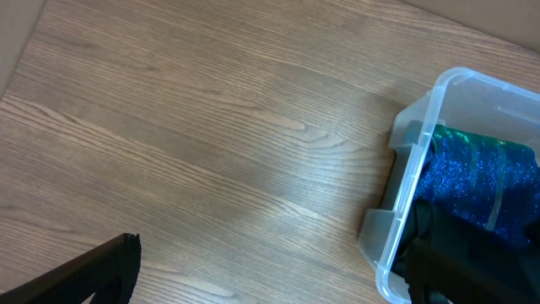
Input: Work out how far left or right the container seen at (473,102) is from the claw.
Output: right by 10.2 inches
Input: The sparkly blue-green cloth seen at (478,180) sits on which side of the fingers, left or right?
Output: right
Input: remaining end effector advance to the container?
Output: approximately 10.7 inches
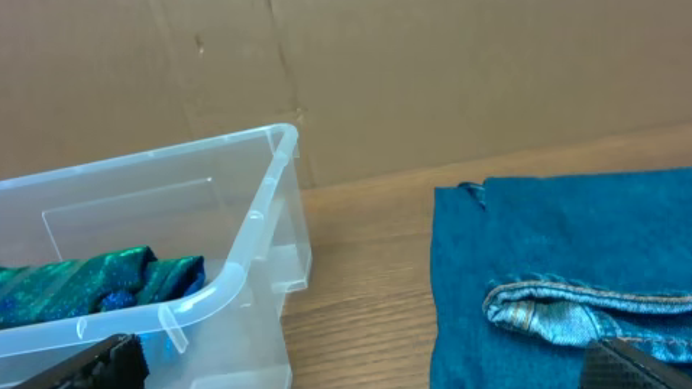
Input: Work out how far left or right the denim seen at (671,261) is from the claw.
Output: right by 7.9 inches
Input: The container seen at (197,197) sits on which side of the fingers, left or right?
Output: left
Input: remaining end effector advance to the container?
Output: approximately 14.2 inches
